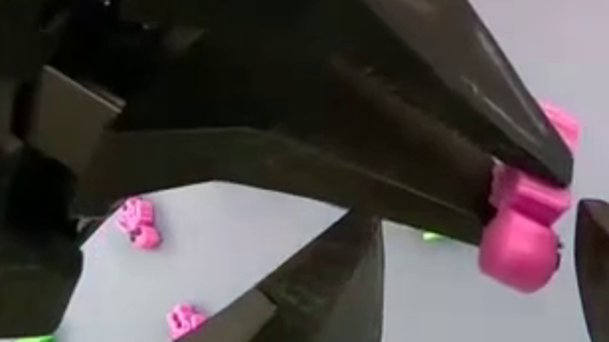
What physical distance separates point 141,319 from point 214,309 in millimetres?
47

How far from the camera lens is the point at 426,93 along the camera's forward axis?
0.10 meters

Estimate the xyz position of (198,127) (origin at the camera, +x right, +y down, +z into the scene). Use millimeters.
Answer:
(-17, -7, 109)

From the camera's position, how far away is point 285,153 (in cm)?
11.3

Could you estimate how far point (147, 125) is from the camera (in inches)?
4.27

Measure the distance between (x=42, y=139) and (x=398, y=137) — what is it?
0.195 ft

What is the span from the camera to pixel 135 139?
0.11 m

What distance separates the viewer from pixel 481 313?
0.890ft

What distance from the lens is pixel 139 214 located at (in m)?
0.37

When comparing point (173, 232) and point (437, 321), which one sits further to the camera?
point (173, 232)

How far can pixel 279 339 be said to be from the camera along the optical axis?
66 millimetres

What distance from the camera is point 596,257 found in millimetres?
91

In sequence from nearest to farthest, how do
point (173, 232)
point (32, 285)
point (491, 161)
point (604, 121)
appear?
1. point (491, 161)
2. point (32, 285)
3. point (604, 121)
4. point (173, 232)

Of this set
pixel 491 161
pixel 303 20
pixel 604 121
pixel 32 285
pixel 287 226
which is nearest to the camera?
pixel 303 20

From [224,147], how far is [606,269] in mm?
64

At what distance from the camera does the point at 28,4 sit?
3.67 inches

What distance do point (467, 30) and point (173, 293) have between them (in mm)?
288

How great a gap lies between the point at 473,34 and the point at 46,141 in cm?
7.3

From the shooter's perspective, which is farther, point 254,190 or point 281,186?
point 254,190

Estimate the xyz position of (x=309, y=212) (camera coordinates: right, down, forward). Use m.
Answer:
(0.004, 0.020, 0.326)

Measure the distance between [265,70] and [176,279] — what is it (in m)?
0.26

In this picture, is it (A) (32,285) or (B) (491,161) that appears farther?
(A) (32,285)

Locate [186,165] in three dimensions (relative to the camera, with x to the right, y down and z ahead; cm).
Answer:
(-1.9, -0.1, 11.5)
